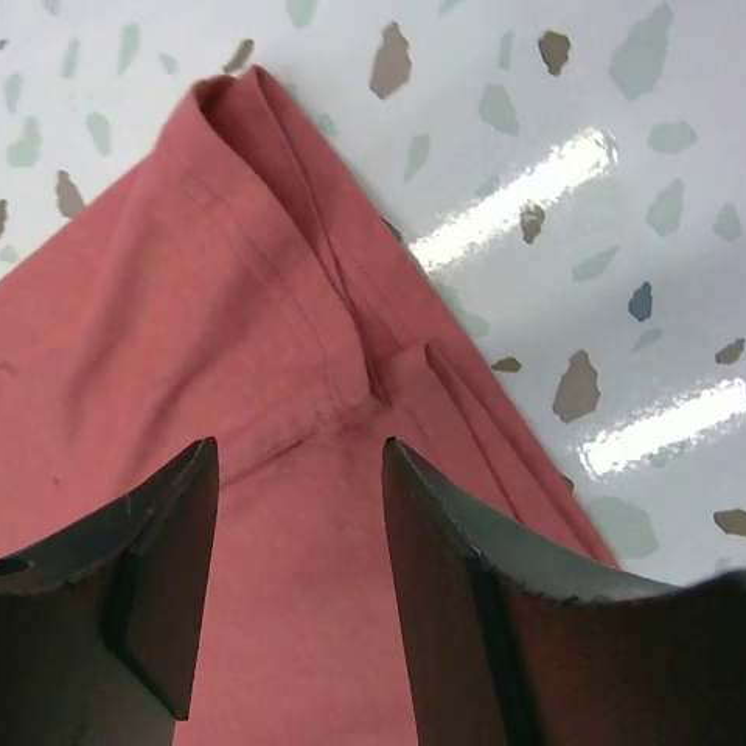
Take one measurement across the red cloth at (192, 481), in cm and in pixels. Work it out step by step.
True size ≈ 23.5 cm
Edges: (4, 281), (410, 712)
Apparent size = sqrt((410 - 4)^2 + (712 - 281)^2) = 592 px
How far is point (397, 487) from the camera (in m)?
0.13
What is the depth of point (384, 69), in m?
0.20
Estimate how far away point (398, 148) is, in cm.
19.8
